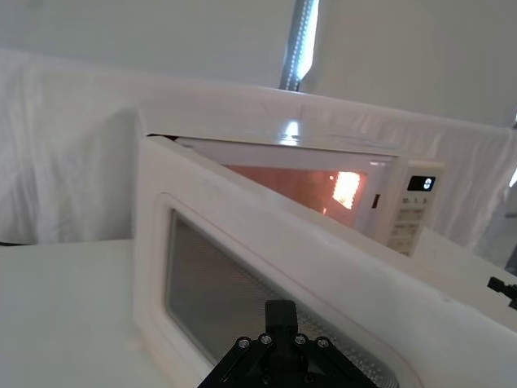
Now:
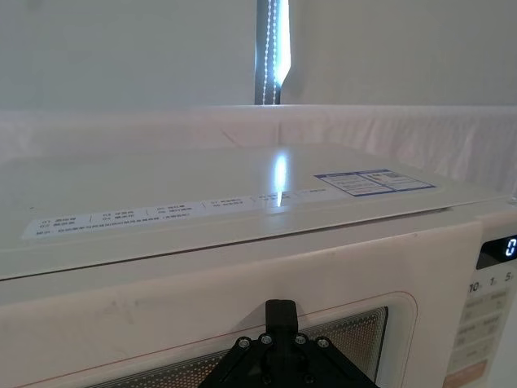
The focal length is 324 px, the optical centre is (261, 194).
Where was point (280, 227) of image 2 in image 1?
[315, 146]
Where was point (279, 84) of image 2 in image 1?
[300, 78]
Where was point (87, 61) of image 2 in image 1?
[164, 39]
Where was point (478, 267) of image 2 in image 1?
[408, 189]
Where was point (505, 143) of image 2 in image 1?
[464, 150]
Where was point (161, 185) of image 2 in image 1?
[244, 125]
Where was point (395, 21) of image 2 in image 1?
[395, 42]
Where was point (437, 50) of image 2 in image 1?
[425, 70]
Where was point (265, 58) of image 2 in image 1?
[293, 57]
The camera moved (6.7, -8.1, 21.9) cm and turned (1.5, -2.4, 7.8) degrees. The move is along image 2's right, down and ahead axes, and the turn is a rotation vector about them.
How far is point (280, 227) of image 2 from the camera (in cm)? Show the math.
Match in image 1: (315, 146)
Lens distortion: small
With the camera's turn undone = (315, 146) rotated by (-1.5, 2.4, -7.8) degrees = (322, 146)
Parallax in y = 146 − 227 = -81 px
Pixels from centre = 146 − 194 = -48 px
Depth = (focal length × move down − pixels from centre × move ahead) ÷ parallax = (324 × (-8.1) − (-48) × 21.9) ÷ (-81) = (-2624.4 − (-1051.2)) ÷ (-81) = -1573.2 ÷ (-81) = 19.4 cm
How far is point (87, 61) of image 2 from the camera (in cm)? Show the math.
Match in image 1: (164, 39)
Lens distortion: small
With the camera's turn undone = (164, 39) rotated by (-1.5, 2.4, -7.8) degrees = (161, 64)
Parallax in x = 161 − 87 = 74 px
Pixels from centre = 161 − 261 = -100 px
Depth = (focal length × move right − pixels from centre × move ahead) ÷ parallax = (324 × 6.7 − (-100) × 21.9) ÷ 74 = (2170.8 − (-2190)) ÷ 74 = 4360.8 ÷ 74 = 58.9 cm
